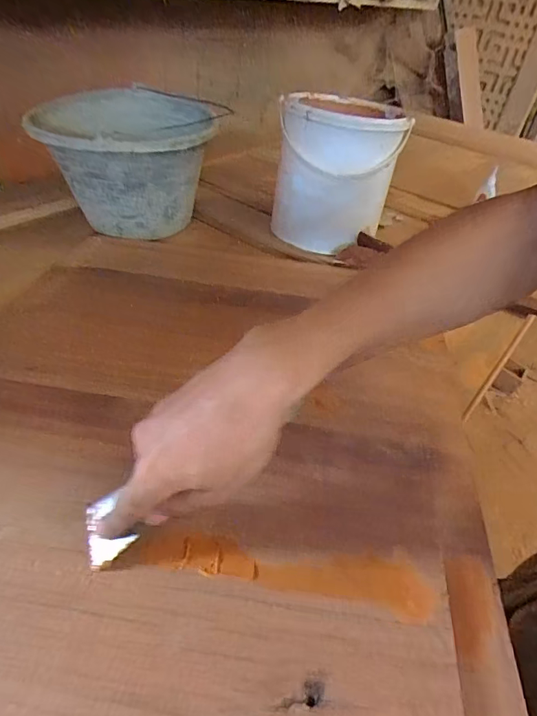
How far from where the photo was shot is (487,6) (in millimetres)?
1659

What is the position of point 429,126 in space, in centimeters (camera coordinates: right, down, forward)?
(48.7, -69.9, 131.9)

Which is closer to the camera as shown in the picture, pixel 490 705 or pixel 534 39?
pixel 490 705

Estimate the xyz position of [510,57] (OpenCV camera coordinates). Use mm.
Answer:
(945, -1174, 1708)

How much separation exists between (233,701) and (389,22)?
1.841m

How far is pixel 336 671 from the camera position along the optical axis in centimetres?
24.9

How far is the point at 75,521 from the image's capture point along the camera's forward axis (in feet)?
1.035

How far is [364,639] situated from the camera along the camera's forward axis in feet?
0.861

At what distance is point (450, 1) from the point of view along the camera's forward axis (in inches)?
67.86

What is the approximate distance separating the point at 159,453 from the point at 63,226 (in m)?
0.584

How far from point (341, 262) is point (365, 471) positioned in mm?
369

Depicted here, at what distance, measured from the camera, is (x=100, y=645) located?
25.5 centimetres

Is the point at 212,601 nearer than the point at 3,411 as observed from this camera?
Yes

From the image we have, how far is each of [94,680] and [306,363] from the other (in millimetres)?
216

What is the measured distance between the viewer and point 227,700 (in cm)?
23.8

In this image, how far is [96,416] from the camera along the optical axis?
387 mm

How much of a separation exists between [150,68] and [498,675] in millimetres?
1439

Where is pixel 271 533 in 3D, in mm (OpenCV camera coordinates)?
(2, 129, 314)

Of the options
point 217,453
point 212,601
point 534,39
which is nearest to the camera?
point 217,453

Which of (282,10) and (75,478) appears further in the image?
(282,10)

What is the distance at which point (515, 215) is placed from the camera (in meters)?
0.283

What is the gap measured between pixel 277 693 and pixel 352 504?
13.6 centimetres

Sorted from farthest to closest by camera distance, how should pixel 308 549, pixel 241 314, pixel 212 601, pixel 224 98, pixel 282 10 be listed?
1. pixel 224 98
2. pixel 282 10
3. pixel 241 314
4. pixel 308 549
5. pixel 212 601
